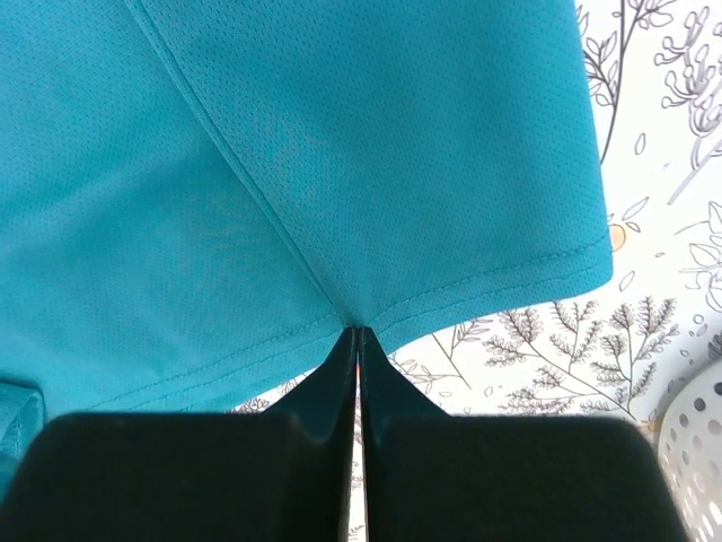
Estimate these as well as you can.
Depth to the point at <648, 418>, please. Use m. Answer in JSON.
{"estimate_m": 0.233}
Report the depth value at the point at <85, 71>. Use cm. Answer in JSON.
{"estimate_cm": 11.1}
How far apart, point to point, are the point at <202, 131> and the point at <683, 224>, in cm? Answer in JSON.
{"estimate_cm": 16.6}
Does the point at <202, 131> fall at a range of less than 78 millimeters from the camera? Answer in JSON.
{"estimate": false}
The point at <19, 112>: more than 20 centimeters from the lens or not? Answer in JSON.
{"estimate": false}
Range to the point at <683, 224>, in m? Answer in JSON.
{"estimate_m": 0.159}
